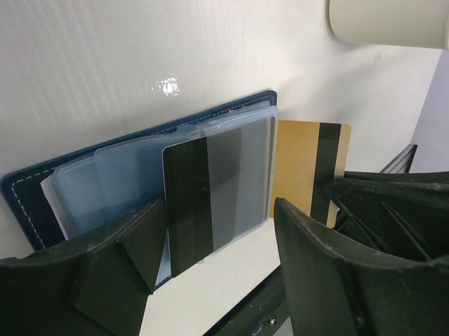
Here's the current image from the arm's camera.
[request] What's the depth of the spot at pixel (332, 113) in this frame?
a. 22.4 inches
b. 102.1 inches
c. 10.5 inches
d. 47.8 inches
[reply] c
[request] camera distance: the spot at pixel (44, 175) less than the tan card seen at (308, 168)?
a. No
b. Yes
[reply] b
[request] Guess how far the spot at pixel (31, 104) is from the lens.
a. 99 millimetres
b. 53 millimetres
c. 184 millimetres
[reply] a
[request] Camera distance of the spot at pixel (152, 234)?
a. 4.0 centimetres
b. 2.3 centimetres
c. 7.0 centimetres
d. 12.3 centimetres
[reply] d
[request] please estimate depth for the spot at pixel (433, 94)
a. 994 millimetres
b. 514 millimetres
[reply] b
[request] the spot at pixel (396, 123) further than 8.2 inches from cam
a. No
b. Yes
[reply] b
